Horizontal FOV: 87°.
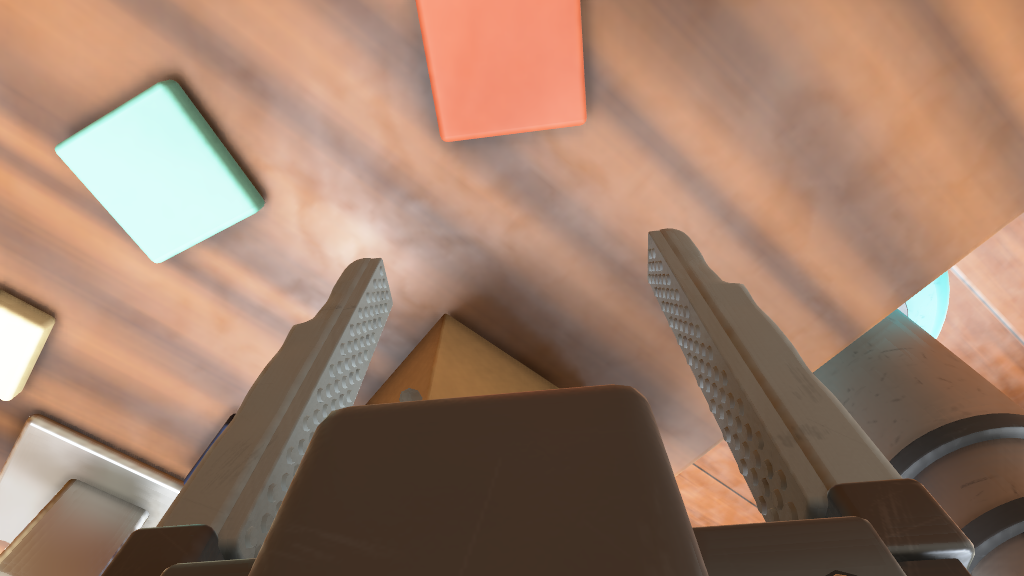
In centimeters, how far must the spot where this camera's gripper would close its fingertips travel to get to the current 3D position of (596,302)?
11.7

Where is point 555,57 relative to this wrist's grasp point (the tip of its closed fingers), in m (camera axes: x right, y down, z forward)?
(0.016, -0.084, 0.043)

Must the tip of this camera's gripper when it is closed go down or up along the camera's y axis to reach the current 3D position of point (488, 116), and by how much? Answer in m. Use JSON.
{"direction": "up", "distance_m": 0.064}

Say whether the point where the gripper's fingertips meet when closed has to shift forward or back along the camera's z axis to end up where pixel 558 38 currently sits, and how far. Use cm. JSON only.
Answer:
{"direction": "forward", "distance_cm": 4.0}

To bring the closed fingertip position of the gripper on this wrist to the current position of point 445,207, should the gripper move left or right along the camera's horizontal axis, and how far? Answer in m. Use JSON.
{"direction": "left", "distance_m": 0.032}

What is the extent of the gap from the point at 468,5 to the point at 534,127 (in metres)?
0.052

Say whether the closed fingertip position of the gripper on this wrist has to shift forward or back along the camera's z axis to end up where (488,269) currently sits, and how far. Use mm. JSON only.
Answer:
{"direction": "forward", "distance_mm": 100}

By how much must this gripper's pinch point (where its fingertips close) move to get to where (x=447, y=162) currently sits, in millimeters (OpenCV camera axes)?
(-30, -50, 75)

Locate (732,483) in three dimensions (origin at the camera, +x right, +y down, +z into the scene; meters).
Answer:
(0.566, 0.501, 1.387)

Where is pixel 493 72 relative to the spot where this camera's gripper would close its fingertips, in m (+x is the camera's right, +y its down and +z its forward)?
(-0.009, -0.079, 0.046)

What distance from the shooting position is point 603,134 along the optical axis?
0.237m

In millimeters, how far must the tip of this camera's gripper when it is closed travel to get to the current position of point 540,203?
91

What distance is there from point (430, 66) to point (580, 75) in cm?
5.9

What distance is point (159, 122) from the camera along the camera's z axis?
0.733ft

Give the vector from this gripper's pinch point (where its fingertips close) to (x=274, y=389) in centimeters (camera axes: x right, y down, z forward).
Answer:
(-4.9, 2.7, -5.9)

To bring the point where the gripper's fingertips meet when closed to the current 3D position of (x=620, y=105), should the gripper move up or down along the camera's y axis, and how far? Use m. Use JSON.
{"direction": "up", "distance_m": 0.072}

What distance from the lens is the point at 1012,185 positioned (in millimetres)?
248

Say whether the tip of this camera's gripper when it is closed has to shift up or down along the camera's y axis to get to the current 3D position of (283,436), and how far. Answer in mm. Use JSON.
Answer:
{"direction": "down", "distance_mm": 33}

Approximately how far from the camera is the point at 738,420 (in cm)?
9.8

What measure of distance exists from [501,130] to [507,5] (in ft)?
0.151
